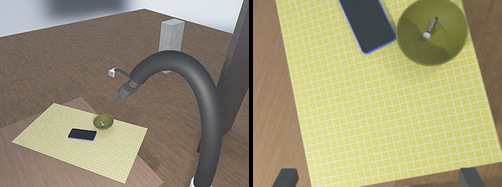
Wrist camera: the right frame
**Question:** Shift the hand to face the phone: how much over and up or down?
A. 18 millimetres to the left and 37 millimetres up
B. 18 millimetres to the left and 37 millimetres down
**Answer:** A. 18 millimetres to the left and 37 millimetres up

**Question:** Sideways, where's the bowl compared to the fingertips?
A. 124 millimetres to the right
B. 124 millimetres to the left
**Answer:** A. 124 millimetres to the right

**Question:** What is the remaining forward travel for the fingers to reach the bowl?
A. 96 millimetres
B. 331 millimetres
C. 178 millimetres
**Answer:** B. 331 millimetres

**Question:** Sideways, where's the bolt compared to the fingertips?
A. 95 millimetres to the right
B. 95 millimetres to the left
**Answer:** A. 95 millimetres to the right

